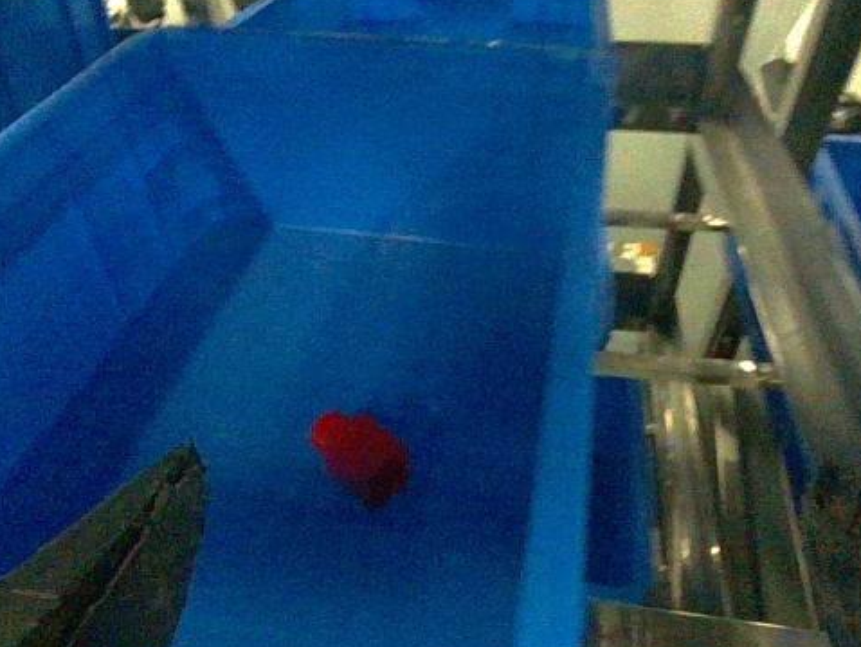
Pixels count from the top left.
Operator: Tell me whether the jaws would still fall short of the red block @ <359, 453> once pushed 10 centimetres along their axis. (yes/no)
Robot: Yes
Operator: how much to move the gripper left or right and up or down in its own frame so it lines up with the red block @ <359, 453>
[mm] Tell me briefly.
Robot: You'd move 56 millimetres to the left and 193 millimetres down.
